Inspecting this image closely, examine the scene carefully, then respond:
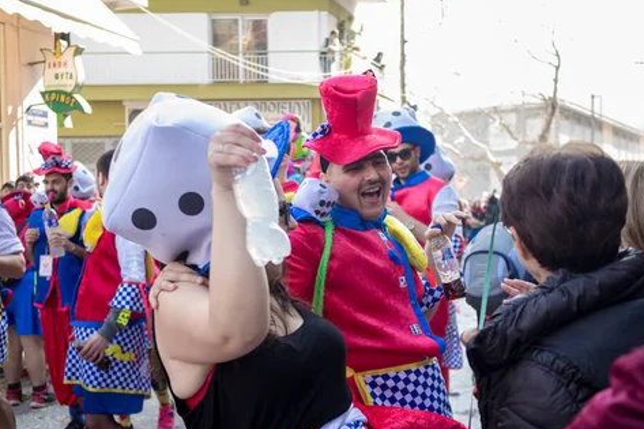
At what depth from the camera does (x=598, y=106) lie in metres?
48.7

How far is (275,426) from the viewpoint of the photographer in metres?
1.99

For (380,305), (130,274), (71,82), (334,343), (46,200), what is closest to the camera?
(334,343)

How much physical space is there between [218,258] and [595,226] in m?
0.84

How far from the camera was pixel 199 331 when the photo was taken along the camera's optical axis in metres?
1.80

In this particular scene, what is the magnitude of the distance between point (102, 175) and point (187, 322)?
307 cm

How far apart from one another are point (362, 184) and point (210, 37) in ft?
70.5

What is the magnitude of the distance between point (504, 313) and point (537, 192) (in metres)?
0.29

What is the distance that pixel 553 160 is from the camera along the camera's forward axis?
1.80 metres

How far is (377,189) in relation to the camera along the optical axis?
2.99 m

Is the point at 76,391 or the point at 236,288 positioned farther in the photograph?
the point at 76,391

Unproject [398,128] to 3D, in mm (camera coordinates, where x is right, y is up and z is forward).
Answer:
(469, 527, 4865)

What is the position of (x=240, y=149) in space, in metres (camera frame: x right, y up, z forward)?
(-0.17, 0.14, 1.66)

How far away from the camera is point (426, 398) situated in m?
2.79

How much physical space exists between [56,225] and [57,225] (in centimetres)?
1

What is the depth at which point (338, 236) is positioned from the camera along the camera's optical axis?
113 inches

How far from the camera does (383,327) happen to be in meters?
2.78

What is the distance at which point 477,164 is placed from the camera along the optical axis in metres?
50.7

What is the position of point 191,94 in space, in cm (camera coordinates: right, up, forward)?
(-387, 354, 2349)

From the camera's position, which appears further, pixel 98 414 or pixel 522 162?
pixel 98 414

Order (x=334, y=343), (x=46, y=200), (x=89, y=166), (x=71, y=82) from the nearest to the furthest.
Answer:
(x=334, y=343), (x=46, y=200), (x=71, y=82), (x=89, y=166)

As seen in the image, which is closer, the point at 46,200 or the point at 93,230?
the point at 93,230

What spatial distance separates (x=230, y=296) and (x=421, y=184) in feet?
11.9
